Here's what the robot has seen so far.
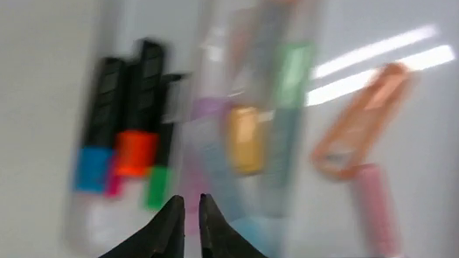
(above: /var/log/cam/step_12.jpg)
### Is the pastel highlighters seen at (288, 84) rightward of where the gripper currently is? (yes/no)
yes

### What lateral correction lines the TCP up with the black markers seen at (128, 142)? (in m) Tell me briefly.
From here, 0.050 meters left.

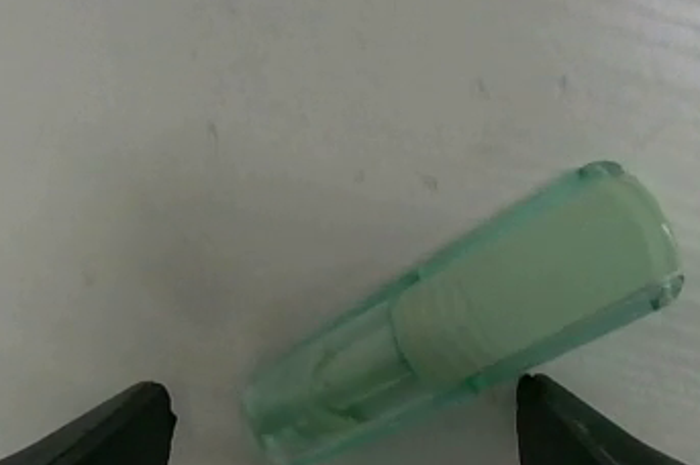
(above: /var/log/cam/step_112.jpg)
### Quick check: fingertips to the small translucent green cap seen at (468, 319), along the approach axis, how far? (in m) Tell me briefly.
About 0.011 meters along the axis.

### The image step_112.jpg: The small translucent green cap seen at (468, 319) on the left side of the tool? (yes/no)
no

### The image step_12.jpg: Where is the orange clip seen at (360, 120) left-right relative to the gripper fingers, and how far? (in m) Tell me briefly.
Around 0.108 meters right.

